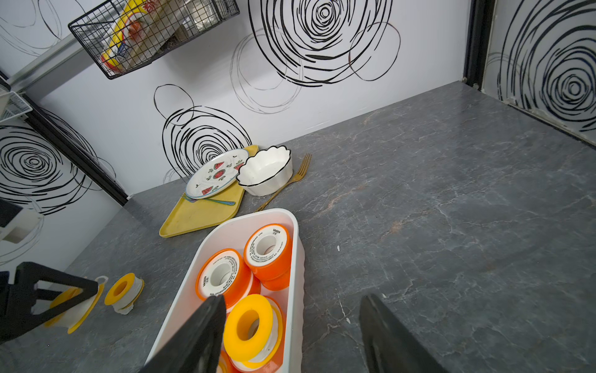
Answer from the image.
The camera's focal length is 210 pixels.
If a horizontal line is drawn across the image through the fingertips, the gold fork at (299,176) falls above it.
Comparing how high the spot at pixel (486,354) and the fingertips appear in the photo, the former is lower.
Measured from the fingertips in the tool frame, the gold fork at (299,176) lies 1.2 cm right, 10.3 cm down and 36.5 cm forward.
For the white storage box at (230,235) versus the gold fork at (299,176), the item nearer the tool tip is the white storage box.
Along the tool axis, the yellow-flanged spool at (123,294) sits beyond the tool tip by 18.8 cm.
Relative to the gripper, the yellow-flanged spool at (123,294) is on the left.
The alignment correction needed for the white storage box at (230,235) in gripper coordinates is 10.4 cm left and 13.4 cm down.
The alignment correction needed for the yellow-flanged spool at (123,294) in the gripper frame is 30.5 cm left and 24.1 cm down.
